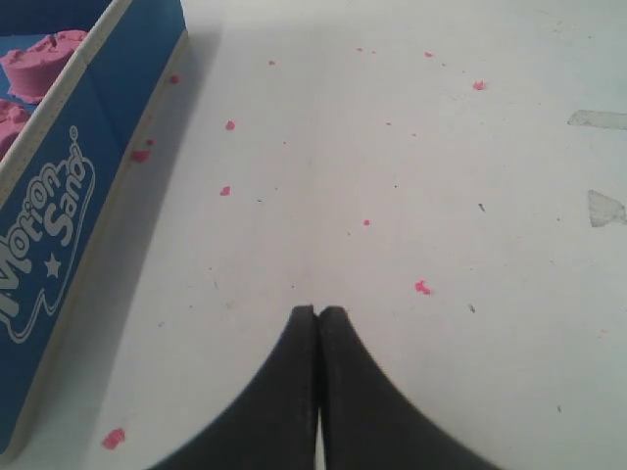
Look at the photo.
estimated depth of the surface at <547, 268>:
26 cm
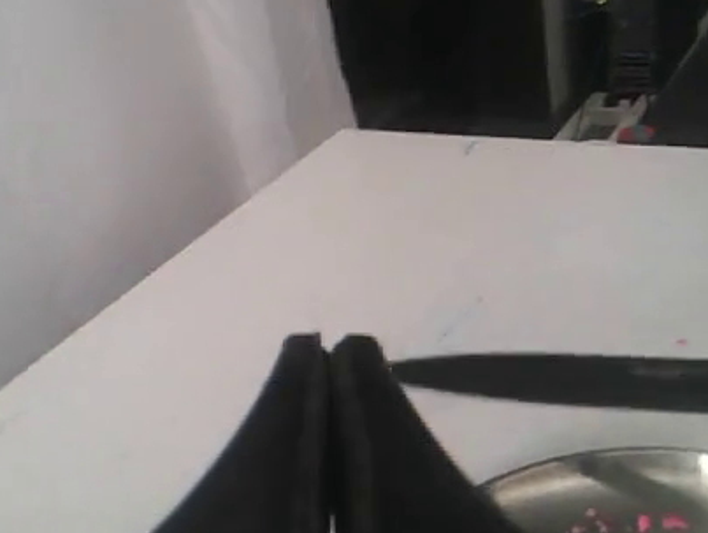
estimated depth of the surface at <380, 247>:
65 cm
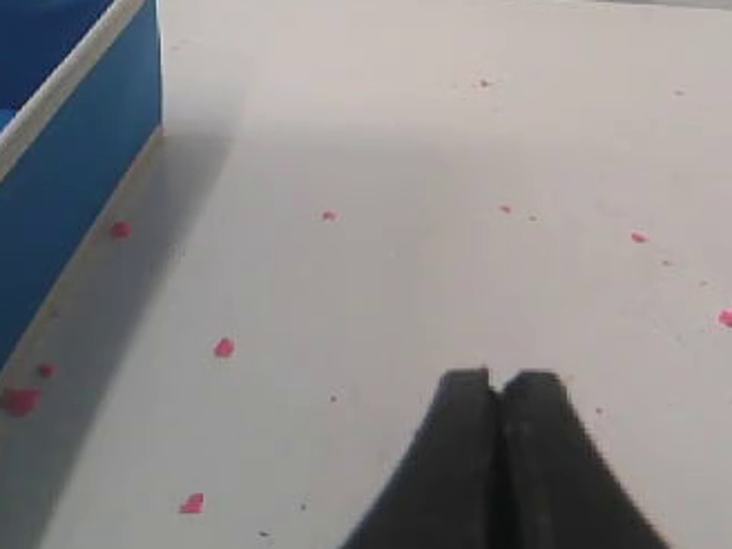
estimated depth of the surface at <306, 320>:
42 cm
